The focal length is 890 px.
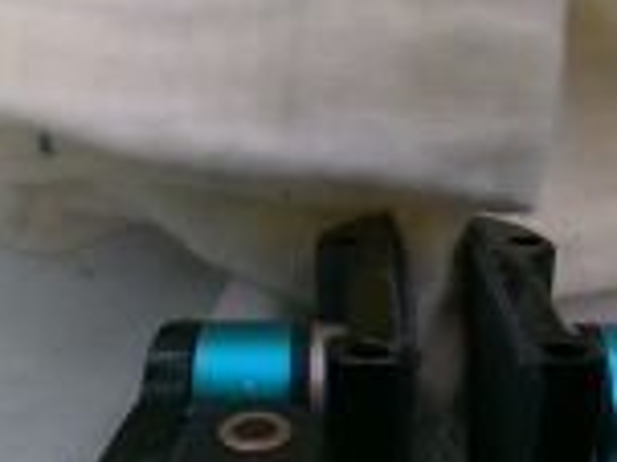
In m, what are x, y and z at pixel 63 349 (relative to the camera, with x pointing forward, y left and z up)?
(0.114, 0.031, -0.015)

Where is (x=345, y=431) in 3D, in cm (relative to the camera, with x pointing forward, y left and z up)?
(7.5, -0.3, -1.7)

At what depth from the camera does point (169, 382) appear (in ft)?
0.27

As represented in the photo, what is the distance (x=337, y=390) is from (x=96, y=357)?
49 millimetres

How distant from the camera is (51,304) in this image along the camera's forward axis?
117 mm

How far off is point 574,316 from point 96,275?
5.9 centimetres

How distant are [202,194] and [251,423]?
0.03m

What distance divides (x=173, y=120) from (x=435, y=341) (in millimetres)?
35

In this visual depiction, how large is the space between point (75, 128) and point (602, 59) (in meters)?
0.07

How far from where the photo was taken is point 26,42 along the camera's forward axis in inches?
3.55

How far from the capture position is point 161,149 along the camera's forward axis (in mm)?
85

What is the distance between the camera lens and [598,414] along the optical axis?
0.07 metres

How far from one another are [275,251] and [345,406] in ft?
0.08

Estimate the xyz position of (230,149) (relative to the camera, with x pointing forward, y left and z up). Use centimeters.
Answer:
(8.4, 0.7, 0.8)

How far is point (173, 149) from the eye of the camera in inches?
3.32

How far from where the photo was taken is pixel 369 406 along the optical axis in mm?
75

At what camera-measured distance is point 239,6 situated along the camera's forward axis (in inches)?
3.51

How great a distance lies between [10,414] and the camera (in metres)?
0.11

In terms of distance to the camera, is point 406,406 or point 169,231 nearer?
point 406,406
